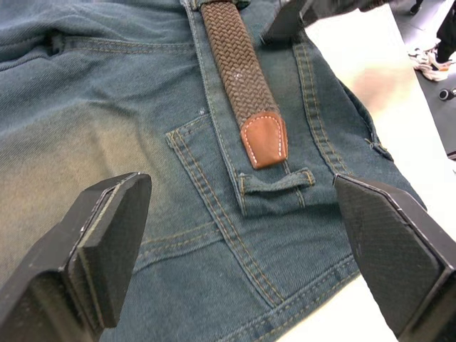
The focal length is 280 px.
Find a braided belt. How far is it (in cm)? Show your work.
Location: (238, 72)
Opposite edges: (225, 89), (263, 76)
Span in pixels = sqrt((263 - 225)**2 + (89 - 76)**2) = 40 px
True span ~ 2.9 cm
Depth = focal length * true span / span in pixels = 280 * 2.9 / 40 = 20.3 cm
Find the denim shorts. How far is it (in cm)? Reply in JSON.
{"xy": [107, 128], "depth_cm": 17.9}
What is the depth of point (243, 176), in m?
0.178
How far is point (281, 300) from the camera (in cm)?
15.7
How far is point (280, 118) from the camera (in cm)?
19.0
